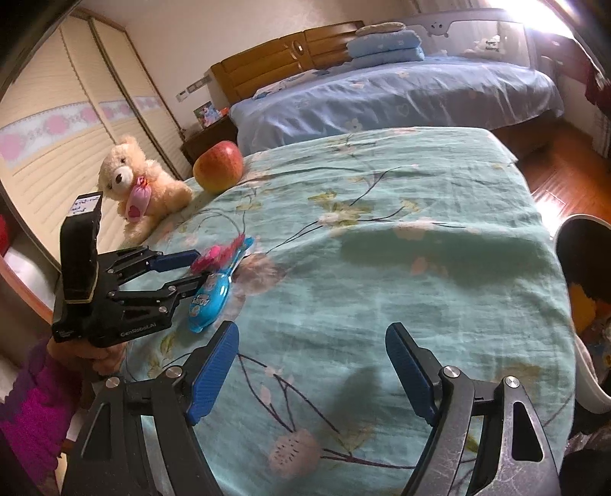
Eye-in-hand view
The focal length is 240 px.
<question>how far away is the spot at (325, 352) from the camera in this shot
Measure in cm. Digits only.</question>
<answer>13.2</answer>
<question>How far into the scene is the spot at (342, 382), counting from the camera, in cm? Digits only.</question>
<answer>11.6</answer>
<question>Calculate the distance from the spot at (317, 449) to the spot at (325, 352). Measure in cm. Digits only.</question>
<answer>5.8</answer>
